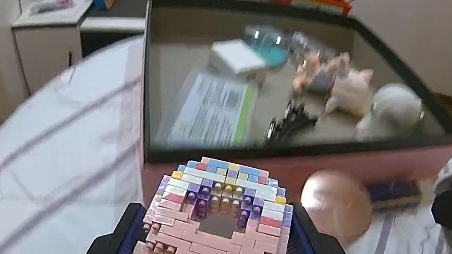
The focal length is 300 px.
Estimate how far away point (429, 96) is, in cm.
24.7
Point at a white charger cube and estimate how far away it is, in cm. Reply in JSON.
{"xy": [231, 58], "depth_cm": 27.8}
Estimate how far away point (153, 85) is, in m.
0.27
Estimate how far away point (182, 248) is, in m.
0.09
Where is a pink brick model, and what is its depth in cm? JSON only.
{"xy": [210, 240], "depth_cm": 9.0}
